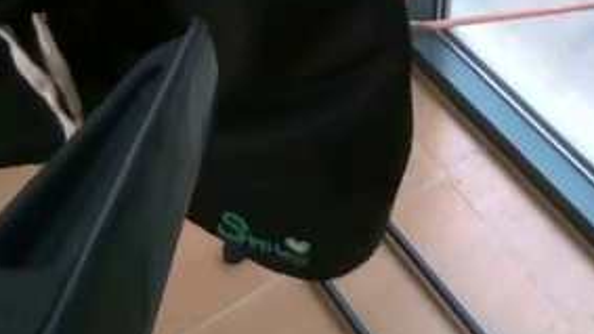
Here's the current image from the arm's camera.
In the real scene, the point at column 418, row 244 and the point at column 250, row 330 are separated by 0.4 metres, point to point.
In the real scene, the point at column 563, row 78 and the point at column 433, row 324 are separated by 0.5 metres, point to point.
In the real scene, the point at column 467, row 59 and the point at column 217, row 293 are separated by 0.7 metres, point to point.
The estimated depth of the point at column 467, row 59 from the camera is 1.5 metres.
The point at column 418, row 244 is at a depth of 1.4 metres.
